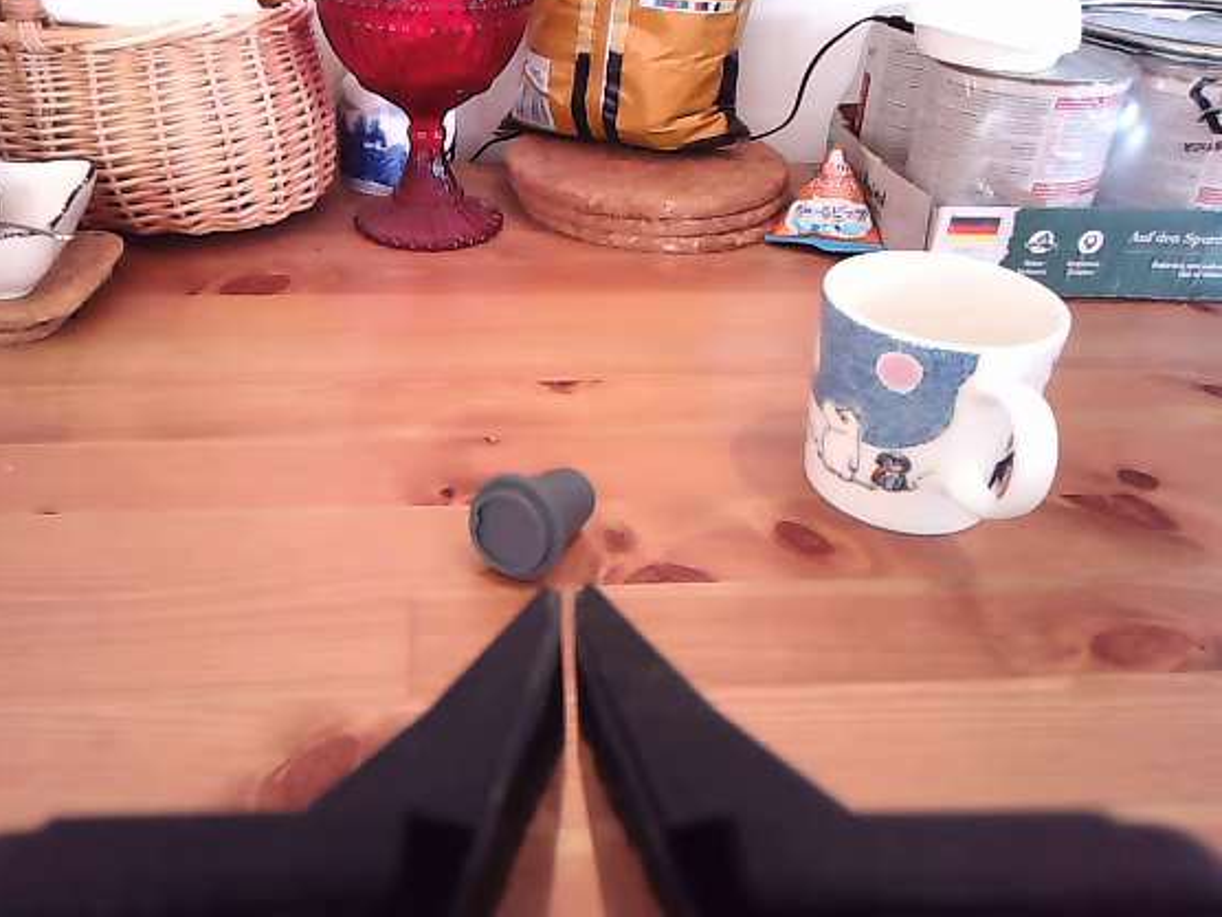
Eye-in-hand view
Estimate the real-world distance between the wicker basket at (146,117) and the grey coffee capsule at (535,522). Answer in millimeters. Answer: 363
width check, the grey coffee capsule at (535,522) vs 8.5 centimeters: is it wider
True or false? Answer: False
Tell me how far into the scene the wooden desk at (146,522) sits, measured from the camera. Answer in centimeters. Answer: 37.9
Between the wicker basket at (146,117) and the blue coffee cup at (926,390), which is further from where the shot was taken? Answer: wicker basket
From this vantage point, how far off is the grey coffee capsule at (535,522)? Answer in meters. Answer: 0.335
